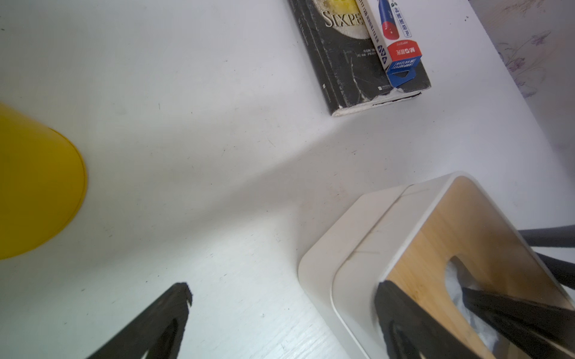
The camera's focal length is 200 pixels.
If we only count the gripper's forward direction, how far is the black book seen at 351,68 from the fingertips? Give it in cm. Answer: 19.7 centimeters
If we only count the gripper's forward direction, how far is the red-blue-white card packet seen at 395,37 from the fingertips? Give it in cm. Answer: 22.1 centimeters
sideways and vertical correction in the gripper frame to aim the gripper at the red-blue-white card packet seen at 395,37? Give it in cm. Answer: right: 13.3 centimeters, up: 11.9 centimeters
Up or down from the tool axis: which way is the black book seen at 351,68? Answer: up
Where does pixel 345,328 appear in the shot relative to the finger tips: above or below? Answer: below
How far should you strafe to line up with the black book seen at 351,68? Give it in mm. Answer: right: 78 millimeters
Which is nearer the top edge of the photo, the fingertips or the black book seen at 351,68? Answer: the black book seen at 351,68
